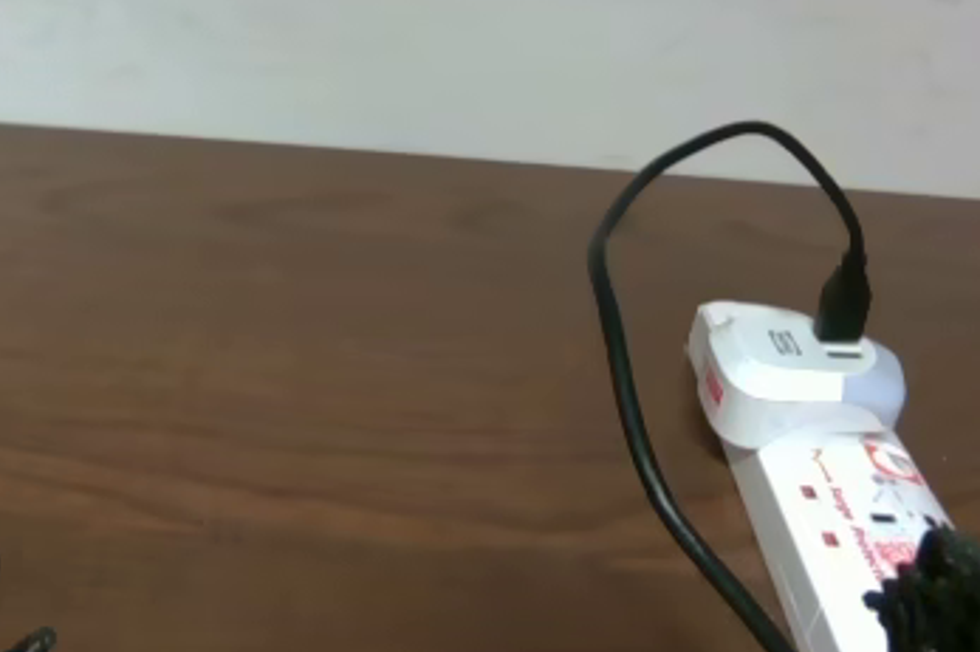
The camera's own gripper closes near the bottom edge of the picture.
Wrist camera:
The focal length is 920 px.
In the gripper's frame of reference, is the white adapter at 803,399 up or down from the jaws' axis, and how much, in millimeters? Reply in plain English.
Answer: In the tool frame, the vertical correction needed to align with the white adapter at 803,399 is 100mm down.
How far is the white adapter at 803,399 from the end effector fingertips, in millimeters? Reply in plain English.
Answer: Measured at the fingertips, my distance to the white adapter at 803,399 is 272mm.
